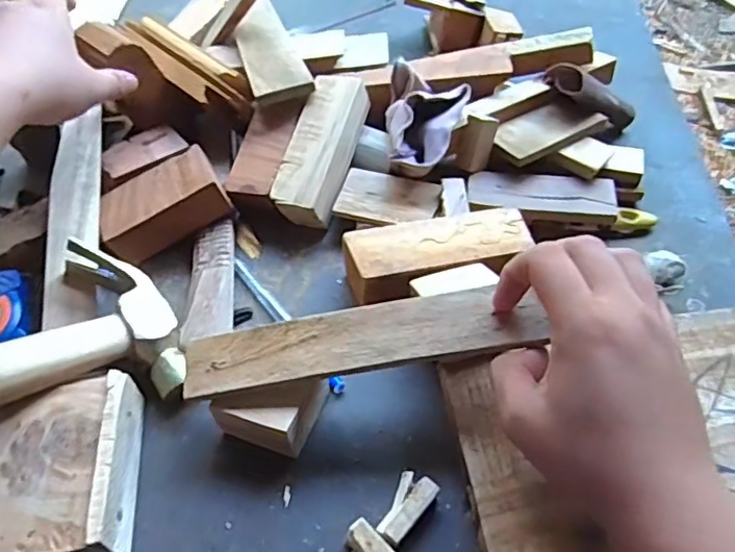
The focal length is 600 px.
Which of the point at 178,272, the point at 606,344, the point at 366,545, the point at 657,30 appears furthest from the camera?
the point at 657,30

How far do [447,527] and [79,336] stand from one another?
0.238 m

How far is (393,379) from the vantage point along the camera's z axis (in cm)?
38.2

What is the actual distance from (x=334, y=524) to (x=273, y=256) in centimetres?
20.2

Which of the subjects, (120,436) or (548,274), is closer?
(548,274)

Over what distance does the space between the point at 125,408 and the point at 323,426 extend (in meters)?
0.115

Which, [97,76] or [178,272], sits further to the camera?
[178,272]

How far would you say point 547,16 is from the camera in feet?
2.152

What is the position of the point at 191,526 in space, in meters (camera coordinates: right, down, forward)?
(-0.097, 0.138, 0.331)

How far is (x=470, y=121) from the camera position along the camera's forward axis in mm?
459

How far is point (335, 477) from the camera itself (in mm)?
347

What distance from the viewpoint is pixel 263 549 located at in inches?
12.69

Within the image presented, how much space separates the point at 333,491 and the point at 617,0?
61.8 cm

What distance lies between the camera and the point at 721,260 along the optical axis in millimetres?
435

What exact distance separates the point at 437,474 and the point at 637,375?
0.436ft

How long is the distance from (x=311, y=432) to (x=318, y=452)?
1.4 cm

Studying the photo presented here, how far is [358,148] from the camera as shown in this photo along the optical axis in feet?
1.613

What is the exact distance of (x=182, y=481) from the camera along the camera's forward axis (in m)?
0.348

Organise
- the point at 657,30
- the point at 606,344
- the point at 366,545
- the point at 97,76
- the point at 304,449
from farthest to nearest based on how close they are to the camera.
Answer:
1. the point at 657,30
2. the point at 97,76
3. the point at 304,449
4. the point at 366,545
5. the point at 606,344

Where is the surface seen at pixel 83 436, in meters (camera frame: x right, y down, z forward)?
(-0.154, 0.088, 0.327)

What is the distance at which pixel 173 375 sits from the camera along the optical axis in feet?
1.194

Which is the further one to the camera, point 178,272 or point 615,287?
point 178,272

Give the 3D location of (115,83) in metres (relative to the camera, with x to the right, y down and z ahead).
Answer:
(-0.182, -0.138, 0.433)
